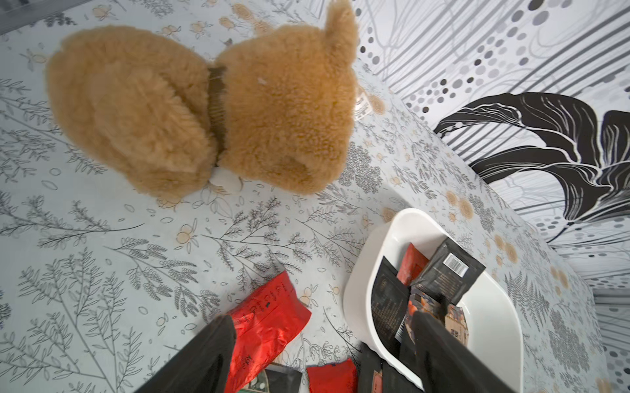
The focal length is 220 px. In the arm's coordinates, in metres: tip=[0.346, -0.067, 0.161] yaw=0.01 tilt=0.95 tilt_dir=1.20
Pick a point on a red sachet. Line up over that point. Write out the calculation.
Red sachet: at (270, 318)
Going straight down, the gripper lands at: (253, 308)
Gap right in the picture: about 0.016 m
Gap up in the picture: about -0.008 m
Picture right, in the arm's axes = (cos(yaw), sin(yaw)) = (cos(0.01), sin(0.01)) = (1.000, 0.010)
Picture up, in the arm's axes = (-sin(yaw), cos(yaw)) = (-0.010, 1.000)
Move = gap right * picture right + gap up * picture up = 0.016 * (1.000, 0.010) + (-0.008) * (-0.010, 1.000) = (0.016, -0.008) m
Goal = tip + move = (0.346, -0.067) + (0.016, -0.008) = (0.362, -0.075) m
Length of the move = sqrt(0.016^2 + (-0.008)^2) = 0.018 m
Lined up before moving (within 0.02 m)? 0.018 < 0.02, so yes
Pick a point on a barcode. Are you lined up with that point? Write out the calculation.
Barcode: at (453, 264)
Going straight down, the gripper lands at: (253, 308)
Gap right in the picture: about 0.244 m
Gap up in the picture: about 0.045 m
Picture right, in the arm's axes = (cos(yaw), sin(yaw)) = (cos(0.01), sin(0.01)) = (1.000, 0.010)
Picture up, in the arm's axes = (-sin(yaw), cos(yaw)) = (-0.010, 1.000)
Move = gap right * picture right + gap up * picture up = 0.244 * (1.000, 0.010) + 0.045 * (-0.010, 1.000) = (0.244, 0.047) m
Goal = tip + move = (0.346, -0.067) + (0.244, 0.047) = (0.590, -0.020) m
Length of the move = sqrt(0.244^2 + 0.047^2) = 0.248 m
Lined up (within 0.02 m)? 0.248 >= 0.02, so no
